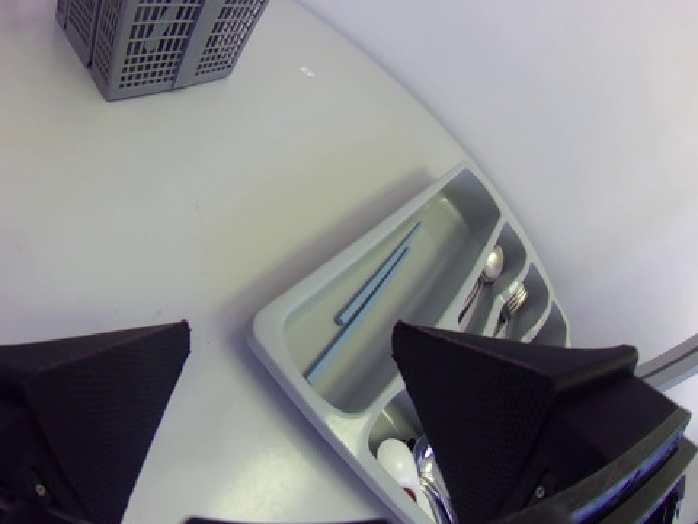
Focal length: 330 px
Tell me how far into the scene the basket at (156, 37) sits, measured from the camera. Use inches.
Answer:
It's roughly 6.7 in from the lens.
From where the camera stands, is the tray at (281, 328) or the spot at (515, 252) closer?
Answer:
The tray at (281, 328), by the look of it.
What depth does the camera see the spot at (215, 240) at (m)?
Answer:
I'd say 0.207 m.
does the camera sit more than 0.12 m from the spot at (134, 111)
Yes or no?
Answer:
Yes
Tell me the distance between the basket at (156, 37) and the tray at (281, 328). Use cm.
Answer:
22.4 cm or so.
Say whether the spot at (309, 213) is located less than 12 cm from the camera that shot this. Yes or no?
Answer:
No
